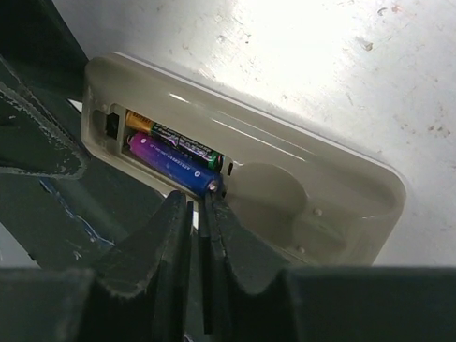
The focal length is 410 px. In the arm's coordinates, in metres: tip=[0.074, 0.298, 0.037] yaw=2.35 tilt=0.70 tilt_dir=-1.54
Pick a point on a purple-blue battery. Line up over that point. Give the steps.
Purple-blue battery: pixel (154, 153)
Spot straight below the gripper: (195, 197)
Gap right in the picture: about -0.020 m
Gap up in the picture: about 0.013 m
Picture right, in the arm's axes = (cos(yaw), sin(yaw)) = (cos(2.35), sin(2.35)) = (-0.703, 0.711)
Picture up, in the arm's axes = (-sin(yaw), cos(yaw)) = (-0.711, -0.703)
Move = gap right * picture right + gap up * picture up = -0.020 * (-0.703, 0.711) + 0.013 * (-0.711, -0.703) = (0.005, -0.023) m
New position = tip + move = (0.074, 0.298) + (0.005, -0.023) = (0.079, 0.275) m
Distance to move = sqrt(0.005^2 + (-0.023)^2) = 0.024 m
Lined up before the move (within 0.02 m)? 0.024 >= 0.02, so no
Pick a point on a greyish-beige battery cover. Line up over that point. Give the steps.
Greyish-beige battery cover: pixel (314, 196)
Spot straight below the gripper: (195, 197)
Gap right in the picture: about 0.041 m
Gap up in the picture: about 0.009 m
Picture right, in the arm's axes = (cos(yaw), sin(yaw)) = (cos(2.35), sin(2.35)) = (-0.703, 0.711)
Picture up, in the arm's axes = (-sin(yaw), cos(yaw)) = (-0.711, -0.703)
Move = gap right * picture right + gap up * picture up = 0.041 * (-0.703, 0.711) + 0.009 * (-0.711, -0.703) = (-0.035, 0.023) m
New position = tip + move = (0.074, 0.298) + (-0.035, 0.023) = (0.039, 0.321) m
Distance to move = sqrt((-0.035)^2 + 0.023^2) = 0.042 m
Lined up before the move (within 0.02 m)? 0.042 >= 0.02, so no
